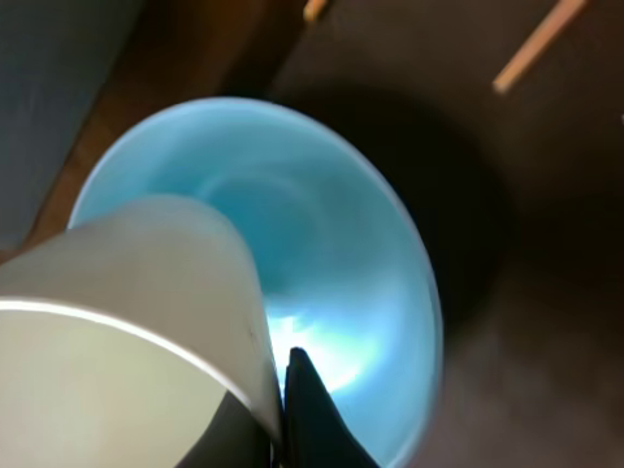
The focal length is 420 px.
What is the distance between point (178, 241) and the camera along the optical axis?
0.101m

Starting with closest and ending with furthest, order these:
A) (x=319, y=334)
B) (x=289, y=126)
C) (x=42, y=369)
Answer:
(x=42, y=369), (x=289, y=126), (x=319, y=334)

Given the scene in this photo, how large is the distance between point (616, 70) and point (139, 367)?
15.5cm

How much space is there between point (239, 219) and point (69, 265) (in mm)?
81

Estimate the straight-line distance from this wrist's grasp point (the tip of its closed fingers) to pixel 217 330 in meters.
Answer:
0.026

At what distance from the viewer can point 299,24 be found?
147 mm

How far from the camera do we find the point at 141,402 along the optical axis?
115 mm

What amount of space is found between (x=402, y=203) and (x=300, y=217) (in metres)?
0.034

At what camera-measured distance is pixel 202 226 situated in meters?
0.119

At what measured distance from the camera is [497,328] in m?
0.138

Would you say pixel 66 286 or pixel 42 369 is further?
pixel 42 369

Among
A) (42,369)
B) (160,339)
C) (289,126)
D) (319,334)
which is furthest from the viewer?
(319,334)

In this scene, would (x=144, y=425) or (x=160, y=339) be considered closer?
(x=160, y=339)

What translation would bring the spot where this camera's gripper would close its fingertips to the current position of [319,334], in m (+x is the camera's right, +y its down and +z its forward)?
(0.012, 0.001, 0.056)

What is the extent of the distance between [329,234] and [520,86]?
7.2 cm

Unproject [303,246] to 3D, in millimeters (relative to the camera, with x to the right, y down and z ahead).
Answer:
(-3, 4, 149)

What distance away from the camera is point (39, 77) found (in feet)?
0.492

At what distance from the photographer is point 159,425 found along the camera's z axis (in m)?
0.114

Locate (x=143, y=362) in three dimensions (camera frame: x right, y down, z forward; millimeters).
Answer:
(-49, 37, 118)

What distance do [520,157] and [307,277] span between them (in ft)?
0.249

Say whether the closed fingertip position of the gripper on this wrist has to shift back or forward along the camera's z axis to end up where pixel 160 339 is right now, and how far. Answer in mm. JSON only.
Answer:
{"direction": "back", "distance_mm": 30}

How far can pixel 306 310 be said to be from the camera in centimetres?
15.1

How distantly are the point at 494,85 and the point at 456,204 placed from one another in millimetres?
37

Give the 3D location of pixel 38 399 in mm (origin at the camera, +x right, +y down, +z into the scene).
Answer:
(-70, 43, 101)

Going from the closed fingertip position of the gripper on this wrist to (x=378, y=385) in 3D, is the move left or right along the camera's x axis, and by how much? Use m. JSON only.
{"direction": "right", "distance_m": 0.031}

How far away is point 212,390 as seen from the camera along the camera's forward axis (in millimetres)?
118

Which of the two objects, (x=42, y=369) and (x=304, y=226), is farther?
(x=304, y=226)
